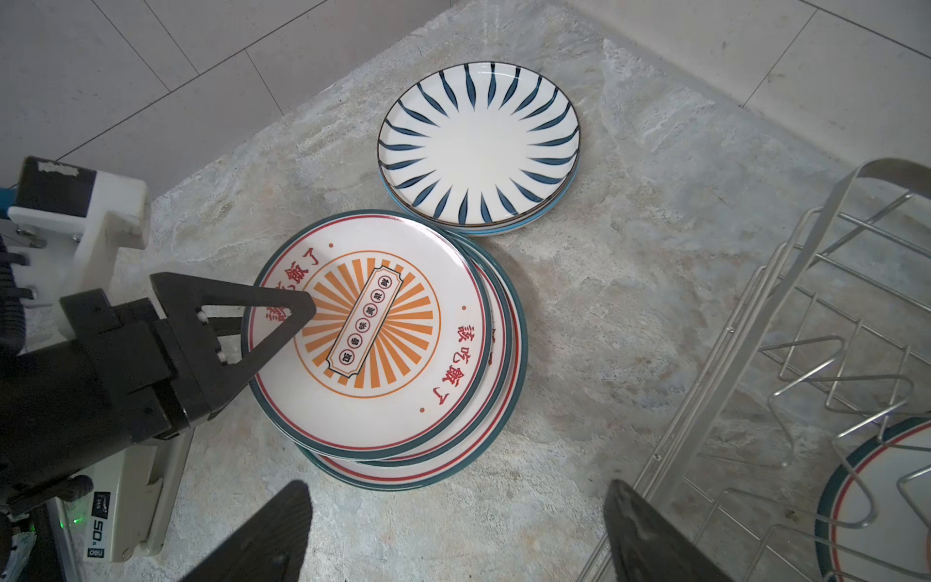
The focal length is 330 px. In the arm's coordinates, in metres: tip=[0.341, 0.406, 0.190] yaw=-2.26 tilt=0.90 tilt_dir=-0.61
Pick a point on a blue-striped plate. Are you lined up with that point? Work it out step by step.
Blue-striped plate: at (479, 146)
Where the gripper would land if lowered straight down: (466, 485)
Gap right in the picture: about 0.023 m
Gap up in the picture: about 0.295 m
Picture right, in the arm's axes = (cos(yaw), sin(yaw)) = (cos(-2.26), sin(-2.26)) = (-0.636, -0.772)
Picture up, in the arm's axes = (-sin(yaw), cos(yaw)) = (0.772, -0.636)
Move = gap right * picture right + gap up * picture up = 0.023 * (-0.636, -0.772) + 0.295 * (0.772, -0.636) = (0.213, -0.205) m
Target = tip + move = (0.341, 0.406) + (0.213, -0.205) = (0.554, 0.201) m
Distance to move = sqrt(0.213^2 + (-0.205)^2) = 0.296 m
Lined up (within 0.02 m)? 0.296 >= 0.02, so no
